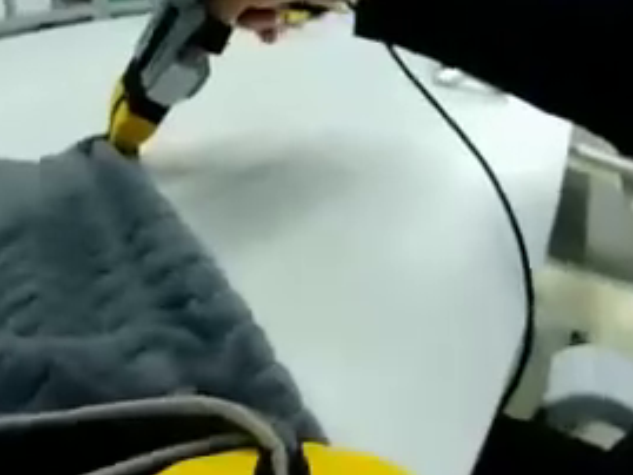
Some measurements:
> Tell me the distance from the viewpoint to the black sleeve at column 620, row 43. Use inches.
8.9
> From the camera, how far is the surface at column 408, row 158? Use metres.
0.401
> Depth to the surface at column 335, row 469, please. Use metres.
0.097
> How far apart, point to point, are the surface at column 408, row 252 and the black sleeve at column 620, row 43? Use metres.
0.173
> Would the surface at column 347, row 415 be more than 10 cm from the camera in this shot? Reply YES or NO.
YES
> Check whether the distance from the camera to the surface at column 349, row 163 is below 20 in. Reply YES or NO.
YES
